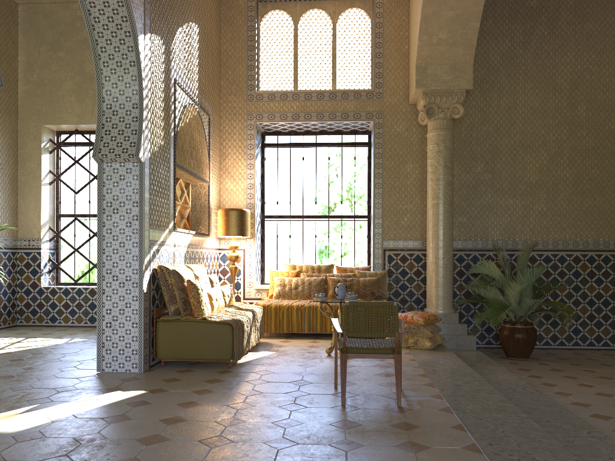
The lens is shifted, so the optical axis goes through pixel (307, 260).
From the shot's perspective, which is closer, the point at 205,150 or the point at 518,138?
the point at 205,150

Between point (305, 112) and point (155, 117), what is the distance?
5043 millimetres

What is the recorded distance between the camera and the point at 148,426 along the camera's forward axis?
17.5ft

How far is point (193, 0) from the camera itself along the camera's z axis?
1048 centimetres

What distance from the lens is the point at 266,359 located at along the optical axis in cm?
894

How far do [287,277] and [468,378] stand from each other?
17.8 feet

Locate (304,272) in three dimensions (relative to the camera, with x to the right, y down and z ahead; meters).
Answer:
(-0.08, 0.28, 12.37)

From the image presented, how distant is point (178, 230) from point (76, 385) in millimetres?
3357

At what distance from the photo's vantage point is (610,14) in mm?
12210

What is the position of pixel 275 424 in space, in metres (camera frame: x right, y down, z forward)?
(-0.32, 1.68, 5.46)

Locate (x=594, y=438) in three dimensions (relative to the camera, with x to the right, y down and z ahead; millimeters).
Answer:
(3026, 1883, 5612)

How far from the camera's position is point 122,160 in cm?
777

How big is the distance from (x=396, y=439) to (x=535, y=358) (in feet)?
24.0

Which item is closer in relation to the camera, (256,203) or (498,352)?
(498,352)

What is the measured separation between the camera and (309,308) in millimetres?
11336

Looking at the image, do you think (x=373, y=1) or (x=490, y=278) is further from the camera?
(x=373, y=1)

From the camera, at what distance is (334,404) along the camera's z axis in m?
6.18

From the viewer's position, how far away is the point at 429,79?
1139 centimetres

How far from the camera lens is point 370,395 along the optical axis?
6591 millimetres

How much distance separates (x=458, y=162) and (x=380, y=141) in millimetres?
1887

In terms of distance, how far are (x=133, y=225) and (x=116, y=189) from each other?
588mm

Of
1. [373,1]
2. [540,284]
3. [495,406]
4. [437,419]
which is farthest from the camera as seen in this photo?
[373,1]

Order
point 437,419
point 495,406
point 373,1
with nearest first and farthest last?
point 437,419, point 495,406, point 373,1
